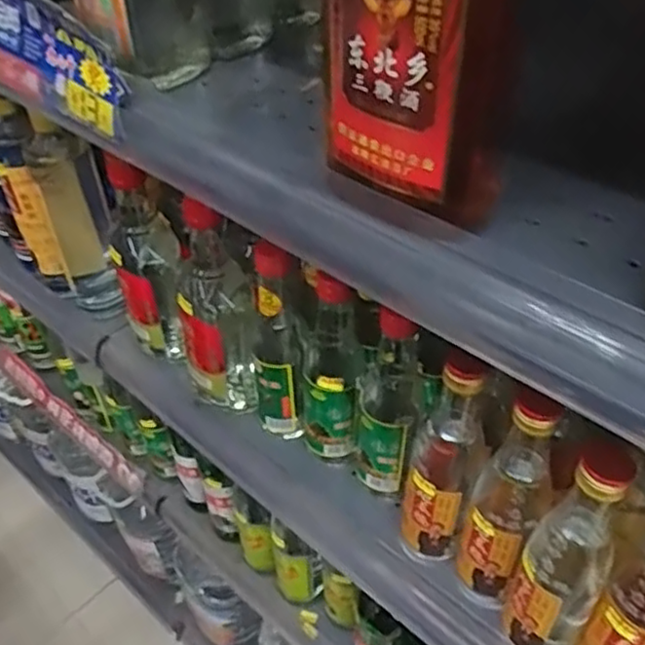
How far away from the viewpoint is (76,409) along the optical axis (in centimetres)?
111.6

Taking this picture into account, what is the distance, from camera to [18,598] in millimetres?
1443

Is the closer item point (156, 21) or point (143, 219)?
point (156, 21)

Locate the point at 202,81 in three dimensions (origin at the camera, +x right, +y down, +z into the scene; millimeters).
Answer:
(-81, -162, 459)

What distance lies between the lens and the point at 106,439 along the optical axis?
3.537 ft

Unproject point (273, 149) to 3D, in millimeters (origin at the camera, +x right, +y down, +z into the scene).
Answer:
(-29, -102, 401)

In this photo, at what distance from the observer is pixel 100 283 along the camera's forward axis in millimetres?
806

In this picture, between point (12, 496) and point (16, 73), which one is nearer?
point (16, 73)

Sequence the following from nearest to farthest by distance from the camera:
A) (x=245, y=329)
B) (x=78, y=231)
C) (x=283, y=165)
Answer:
(x=283, y=165), (x=245, y=329), (x=78, y=231)

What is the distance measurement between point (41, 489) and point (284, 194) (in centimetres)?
136.3

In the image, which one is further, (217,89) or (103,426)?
(103,426)

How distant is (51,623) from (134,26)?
4.357 feet

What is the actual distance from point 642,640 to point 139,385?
55.0 cm

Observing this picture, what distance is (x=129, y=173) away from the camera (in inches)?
23.67

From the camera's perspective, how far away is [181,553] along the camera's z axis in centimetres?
116.1

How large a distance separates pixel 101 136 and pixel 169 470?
0.637m

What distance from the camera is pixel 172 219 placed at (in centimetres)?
69.0

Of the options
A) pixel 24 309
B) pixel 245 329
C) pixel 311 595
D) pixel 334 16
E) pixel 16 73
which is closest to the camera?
pixel 334 16

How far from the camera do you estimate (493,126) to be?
0.956 ft

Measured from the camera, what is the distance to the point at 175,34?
468 mm

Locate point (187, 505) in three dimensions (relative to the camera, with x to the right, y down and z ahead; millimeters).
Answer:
(-195, 264, 987)

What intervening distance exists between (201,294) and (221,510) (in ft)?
1.279

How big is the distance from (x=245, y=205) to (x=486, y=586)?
34.3 centimetres
